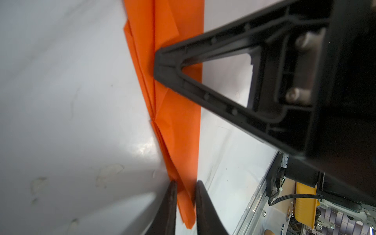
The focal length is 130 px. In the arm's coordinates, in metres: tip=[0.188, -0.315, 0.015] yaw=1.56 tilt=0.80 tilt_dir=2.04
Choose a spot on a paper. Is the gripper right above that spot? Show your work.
Paper: at (178, 125)
Going straight down, the gripper lands at: (180, 187)
Error right in the picture ≈ 0.000 m
Error up in the picture ≈ 0.043 m
Picture right, in the arm's axes = (cos(yaw), sin(yaw)) = (cos(1.56), sin(1.56)) = (0.011, 1.000)
Picture up, in the arm's axes = (-sin(yaw), cos(yaw)) = (-1.000, 0.011)
Move = error right × picture right + error up × picture up = 0.000 × (0.011, 1.000) + 0.043 × (-1.000, 0.011) = (-0.043, 0.000) m
Target = tip + move = (0.188, -0.315) + (-0.043, 0.000) = (0.145, -0.315) m
Distance to move = √((-0.043)² + 0.000²) = 0.043 m
Lined up (within 0.02 m)? 0.043 ≥ 0.02, so no
